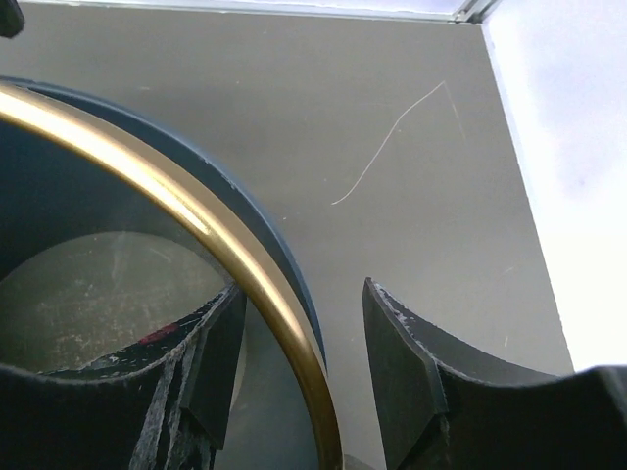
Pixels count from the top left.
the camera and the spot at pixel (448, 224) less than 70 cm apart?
yes

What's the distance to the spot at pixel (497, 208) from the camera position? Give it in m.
Looking through the camera, the spot at pixel (497, 208) is about 0.483 m away.

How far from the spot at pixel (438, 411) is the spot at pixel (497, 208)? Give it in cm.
The segment joining the spot at pixel (497, 208) and the spot at pixel (438, 411) has a length of 47.4 cm.

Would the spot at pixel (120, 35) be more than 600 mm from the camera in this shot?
no

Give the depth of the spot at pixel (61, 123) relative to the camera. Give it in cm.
In camera coordinates, the spot at pixel (61, 123) has a depth of 9.5 cm.

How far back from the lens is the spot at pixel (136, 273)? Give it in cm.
Seen from the camera, the spot at pixel (136, 273) lies at a depth of 34.8 cm.

